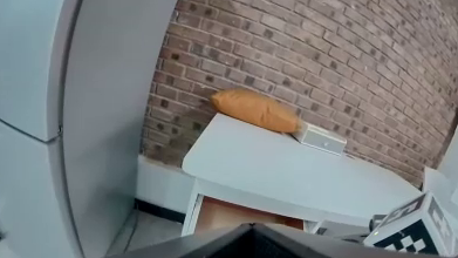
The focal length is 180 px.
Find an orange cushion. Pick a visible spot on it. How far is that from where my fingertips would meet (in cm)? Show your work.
Where the fingertips would meet: at (266, 220), depth ≈ 11.0 cm
Orange cushion: at (245, 104), depth ≈ 68.5 cm
Ahead = object depth − fingertip depth = 68.5 − 11.0 = 57.5 cm
Right of the fingertips ≈ -4.3 cm
Down from the fingertips ≈ -18.9 cm
Total distance = √(ahead² + right² + down²) = √(57.5² + (-4.3)² + (-18.9)²) = 60.7 cm
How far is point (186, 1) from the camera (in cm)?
66.1
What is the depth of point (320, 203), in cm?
34.3
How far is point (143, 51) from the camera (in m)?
0.537
